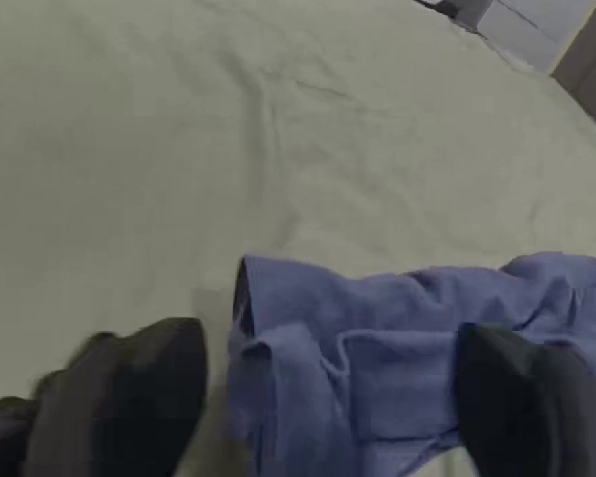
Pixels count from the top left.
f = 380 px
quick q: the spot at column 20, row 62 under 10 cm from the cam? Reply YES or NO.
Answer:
NO
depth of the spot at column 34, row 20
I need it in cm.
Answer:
Somewhere near 22.0 cm.
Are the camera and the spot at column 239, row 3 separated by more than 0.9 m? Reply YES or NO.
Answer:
NO
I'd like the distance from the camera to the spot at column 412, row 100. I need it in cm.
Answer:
Approximately 38.4 cm.
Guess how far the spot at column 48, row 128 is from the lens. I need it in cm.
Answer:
Close to 17.5 cm.
